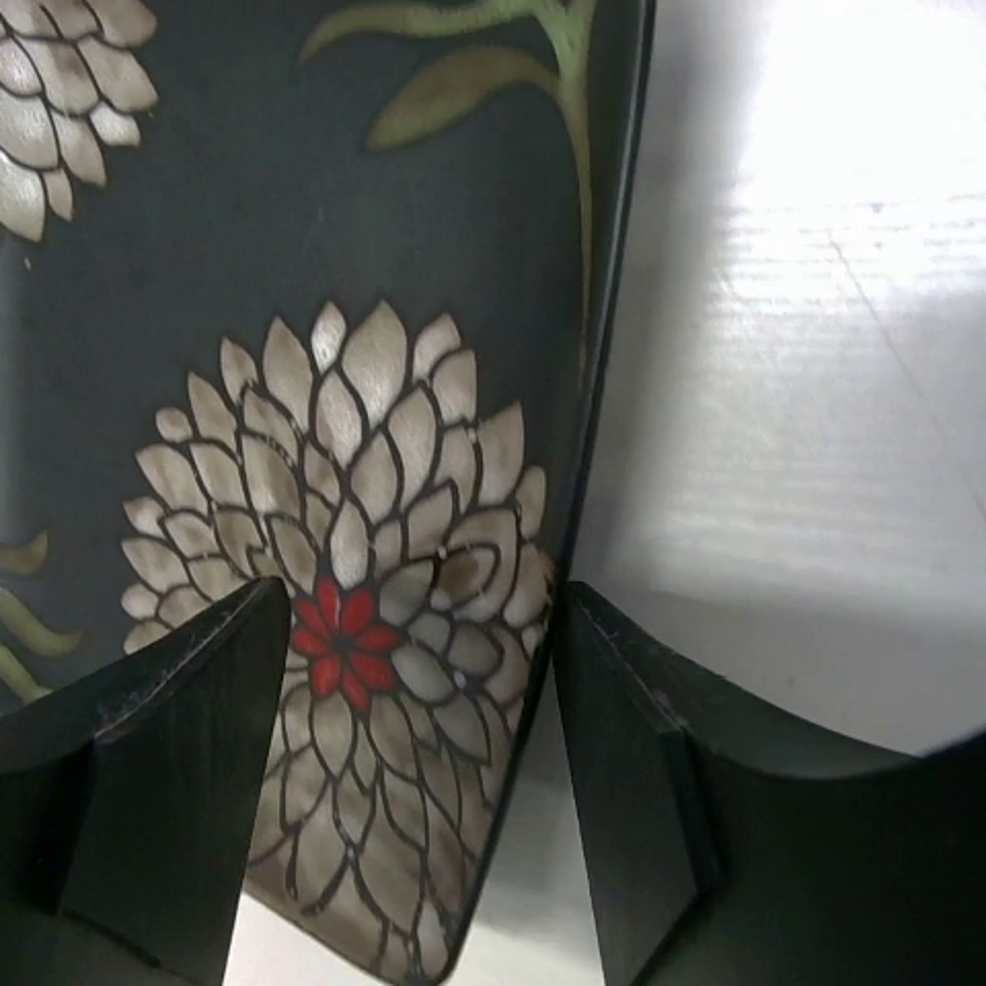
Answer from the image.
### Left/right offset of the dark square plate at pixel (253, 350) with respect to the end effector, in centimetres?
left 3.3 centimetres

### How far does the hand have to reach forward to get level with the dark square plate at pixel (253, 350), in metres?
about 0.042 metres

